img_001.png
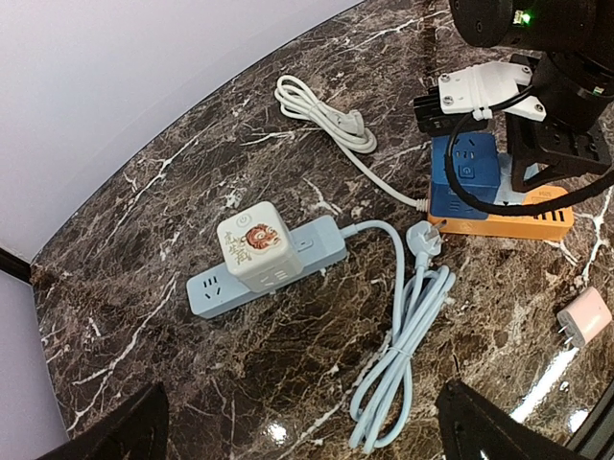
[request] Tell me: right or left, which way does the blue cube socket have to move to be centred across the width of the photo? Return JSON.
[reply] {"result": "left"}
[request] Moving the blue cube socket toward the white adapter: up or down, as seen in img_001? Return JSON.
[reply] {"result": "down"}
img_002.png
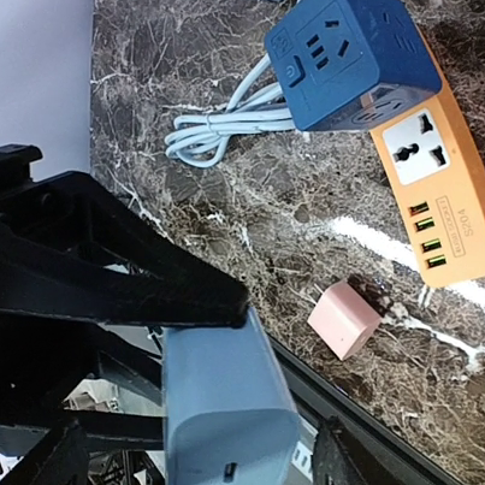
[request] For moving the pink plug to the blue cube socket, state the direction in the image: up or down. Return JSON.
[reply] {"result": "up"}
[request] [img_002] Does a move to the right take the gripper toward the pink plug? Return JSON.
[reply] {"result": true}
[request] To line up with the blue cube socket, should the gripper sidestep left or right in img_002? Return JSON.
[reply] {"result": "right"}
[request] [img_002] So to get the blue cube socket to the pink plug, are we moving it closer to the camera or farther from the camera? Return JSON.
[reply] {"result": "farther"}
